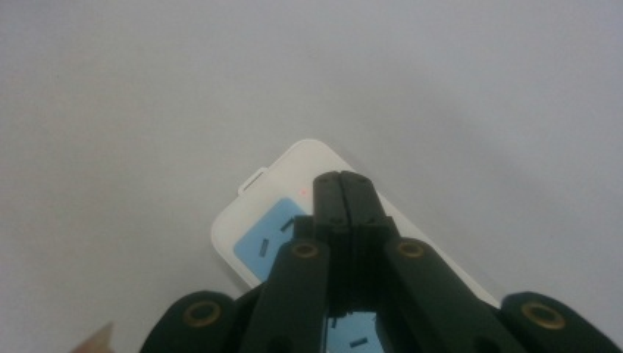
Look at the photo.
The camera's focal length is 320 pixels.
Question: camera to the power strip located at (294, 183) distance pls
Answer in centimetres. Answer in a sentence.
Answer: Relative to the camera, the power strip located at (294, 183) sits at a depth of 14.9 cm.

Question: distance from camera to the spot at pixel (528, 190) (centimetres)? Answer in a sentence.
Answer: The estimated depth of the spot at pixel (528, 190) from the camera is 18.8 cm.

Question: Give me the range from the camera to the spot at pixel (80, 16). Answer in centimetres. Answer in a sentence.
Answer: Along the camera's viewing axis, the spot at pixel (80, 16) is 19.6 cm out.

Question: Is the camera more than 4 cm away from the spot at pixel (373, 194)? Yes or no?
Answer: Yes.

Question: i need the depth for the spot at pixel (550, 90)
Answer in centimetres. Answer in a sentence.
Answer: The spot at pixel (550, 90) appears at a camera distance of 20.6 cm.

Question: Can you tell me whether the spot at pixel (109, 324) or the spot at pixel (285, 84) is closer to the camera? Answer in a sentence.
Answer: Out of the spot at pixel (109, 324) and the spot at pixel (285, 84), closest to the camera is the spot at pixel (109, 324).

